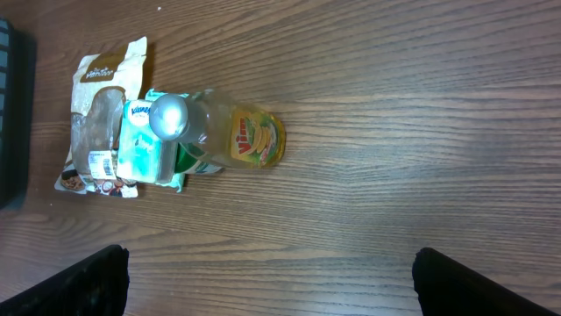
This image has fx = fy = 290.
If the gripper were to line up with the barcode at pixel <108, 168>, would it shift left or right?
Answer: left
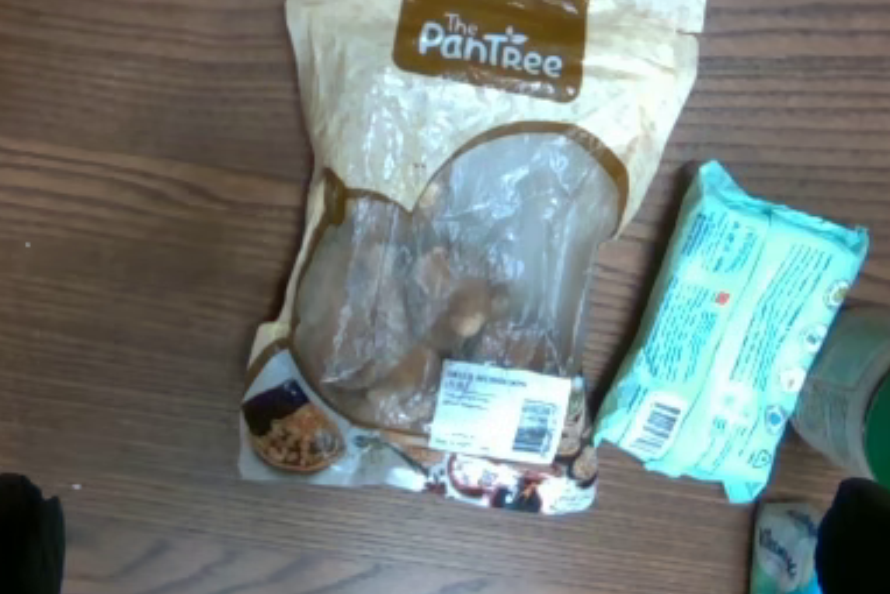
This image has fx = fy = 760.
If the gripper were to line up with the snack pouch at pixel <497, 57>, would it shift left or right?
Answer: right
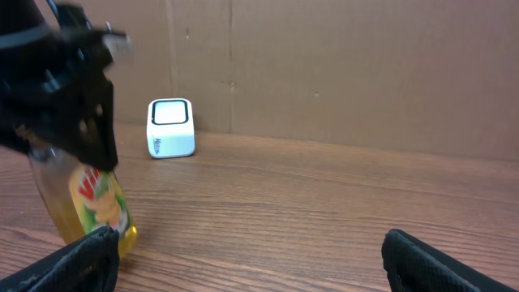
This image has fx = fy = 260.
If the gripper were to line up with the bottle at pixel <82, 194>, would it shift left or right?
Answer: left
